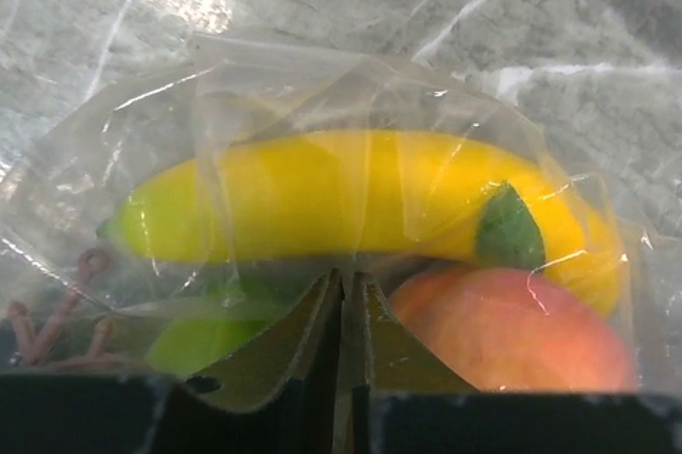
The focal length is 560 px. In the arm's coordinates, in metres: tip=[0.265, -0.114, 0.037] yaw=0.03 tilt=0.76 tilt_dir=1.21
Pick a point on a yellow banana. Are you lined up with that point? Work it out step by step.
Yellow banana: at (343, 192)
Spot straight below the gripper: (320, 258)
Error right in the picture ≈ 0.000 m
Error up in the picture ≈ 0.024 m
Picture right, in the arm's axes = (cos(yaw), sin(yaw)) = (cos(0.03), sin(0.03)) = (1.000, 0.030)
Picture up, in the arm's axes = (-sin(yaw), cos(yaw)) = (-0.030, 1.000)
Move = error right × picture right + error up × picture up = 0.000 × (1.000, 0.030) + 0.024 × (-0.030, 1.000) = (-0.001, 0.024) m
New position = tip + move = (0.265, -0.114) + (-0.001, 0.024) = (0.264, -0.090) m
Length of the move = √((-0.001)² + 0.024²) = 0.024 m
Lined up (within 0.02 m)? 0.024 ≥ 0.02, so no
